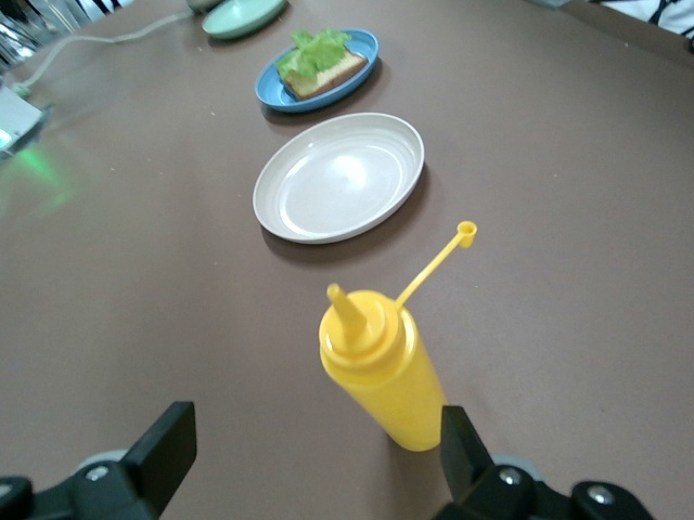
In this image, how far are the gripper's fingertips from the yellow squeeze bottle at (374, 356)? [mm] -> 32mm
